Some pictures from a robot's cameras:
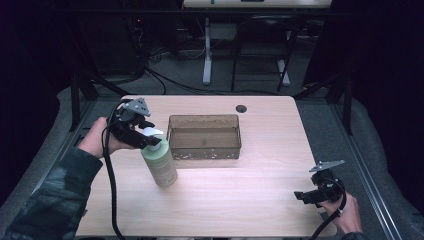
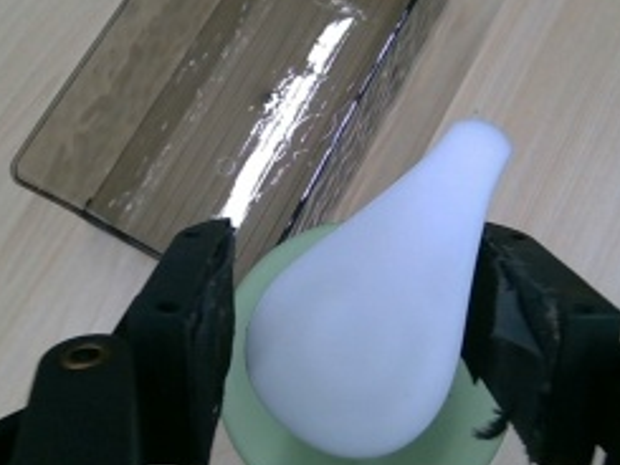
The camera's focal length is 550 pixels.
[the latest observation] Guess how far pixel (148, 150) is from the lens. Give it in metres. 0.37 m
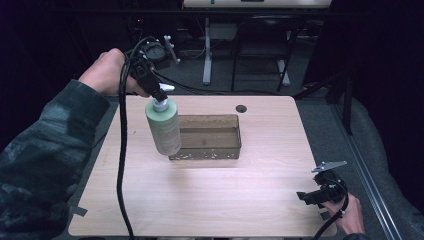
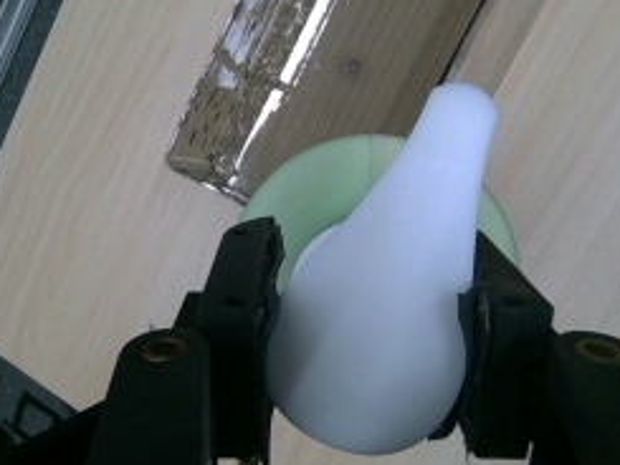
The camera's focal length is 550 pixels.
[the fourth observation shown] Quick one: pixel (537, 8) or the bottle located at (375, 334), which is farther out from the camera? Pixel (537, 8)
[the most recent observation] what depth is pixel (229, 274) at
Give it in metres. 0.09 m
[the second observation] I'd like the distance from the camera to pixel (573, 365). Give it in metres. 0.07 m
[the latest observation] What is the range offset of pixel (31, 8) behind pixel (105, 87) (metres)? 0.68 m
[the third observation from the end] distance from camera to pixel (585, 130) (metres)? 0.34 m
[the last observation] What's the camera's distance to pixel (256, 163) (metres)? 0.46 m
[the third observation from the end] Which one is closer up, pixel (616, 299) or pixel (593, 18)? Pixel (616, 299)
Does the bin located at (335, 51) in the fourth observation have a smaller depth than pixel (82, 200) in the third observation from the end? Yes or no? No
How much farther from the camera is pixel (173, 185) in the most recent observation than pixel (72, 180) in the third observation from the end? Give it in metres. 0.14 m
